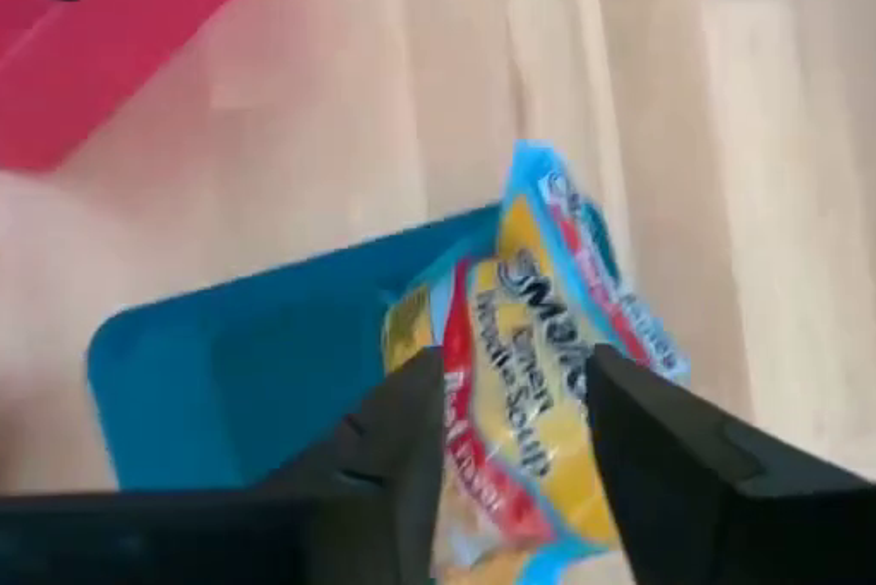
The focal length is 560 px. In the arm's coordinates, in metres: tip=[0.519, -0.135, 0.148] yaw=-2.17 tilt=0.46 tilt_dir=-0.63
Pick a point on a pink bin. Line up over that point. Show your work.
Pink bin: at (38, 60)
Where the gripper would land: (488, 358)
Gap right in the picture ~ -0.167 m
Gap up in the picture ~ 0.109 m
Picture right, in the arm's axes = (cos(yaw), sin(yaw)) = (cos(-2.17), sin(-2.17)) = (-0.564, -0.826)
Picture up, in the arm's axes = (-sin(yaw), cos(yaw)) = (0.826, -0.564)
Move = gap right * picture right + gap up * picture up = -0.167 * (-0.564, -0.826) + 0.109 * (0.826, -0.564) = (0.184, 0.076) m
Target = tip + move = (0.519, -0.135) + (0.184, 0.076) = (0.703, -0.059) m
Length of the move = sqrt(0.184**2 + 0.076**2) = 0.199 m
Lined up to begin with (within 0.02 m)? 0.199 >= 0.02, so no
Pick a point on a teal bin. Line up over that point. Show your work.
Teal bin: at (234, 367)
Where the gripper would land: (488, 358)
Gap right in the picture ~ -0.115 m
Gap up in the picture ~ -0.005 m
Picture right, in the arm's axes = (cos(yaw), sin(yaw)) = (cos(-2.17), sin(-2.17)) = (-0.564, -0.826)
Picture up, in the arm's axes = (-sin(yaw), cos(yaw)) = (0.826, -0.564)
Move = gap right * picture right + gap up * picture up = -0.115 * (-0.564, -0.826) + (-0.005) * (0.826, -0.564) = (0.061, 0.098) m
Target = tip + move = (0.519, -0.135) + (0.061, 0.098) = (0.580, -0.037) m
Length of the move = sqrt(0.061**2 + 0.098**2) = 0.115 m
Lined up to begin with (within 0.02 m)? 0.115 >= 0.02, so no
